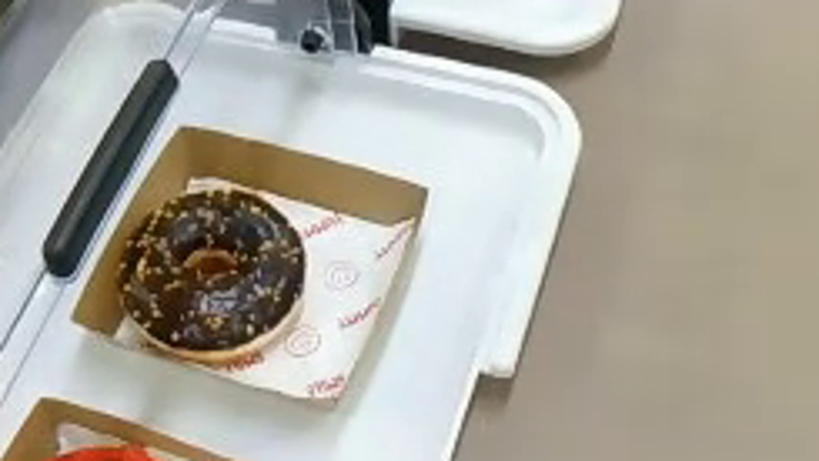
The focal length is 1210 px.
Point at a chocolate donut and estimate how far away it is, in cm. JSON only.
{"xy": [212, 275], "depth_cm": 59.1}
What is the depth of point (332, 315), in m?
0.597
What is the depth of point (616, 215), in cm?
63.0
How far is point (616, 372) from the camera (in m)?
0.579
